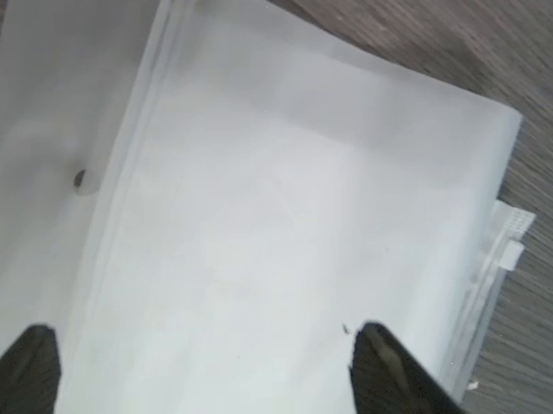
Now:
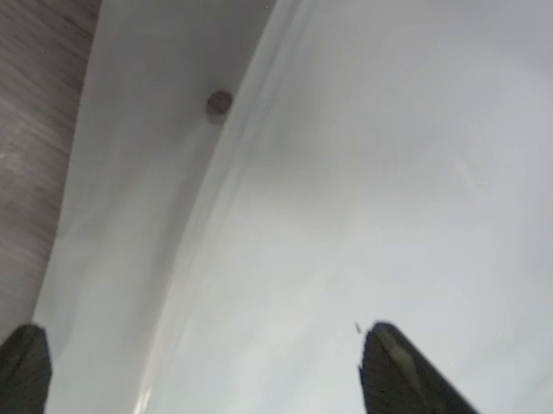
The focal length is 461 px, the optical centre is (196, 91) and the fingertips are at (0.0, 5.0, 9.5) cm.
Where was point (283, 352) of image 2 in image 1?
[165, 368]
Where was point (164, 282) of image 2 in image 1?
[63, 325]
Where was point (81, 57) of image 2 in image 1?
out of view
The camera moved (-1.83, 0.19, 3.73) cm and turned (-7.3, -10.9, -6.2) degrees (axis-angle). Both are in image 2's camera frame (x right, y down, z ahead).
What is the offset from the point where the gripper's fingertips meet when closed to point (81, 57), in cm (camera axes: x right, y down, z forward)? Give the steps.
In image 1: out of view, so can't triangulate
Estimated depth ≈ 10.2 cm
Right of the camera = (x − centre x) × depth ÷ focal length = (81 − 196) × 10.2 ÷ 461 = -2.5 cm
Down from the camera = (y − centre y) × depth ÷ focal length = (57 − 91) × 10.2 ÷ 461 = -0.8 cm
From the fingertips = (right, down, depth) − fingertips = (-2.5, -0.8, 10.2) − (0.0, 5.0, 9.5) = (-2.5, -5.8, 0.7) cm
Between the fingers? no
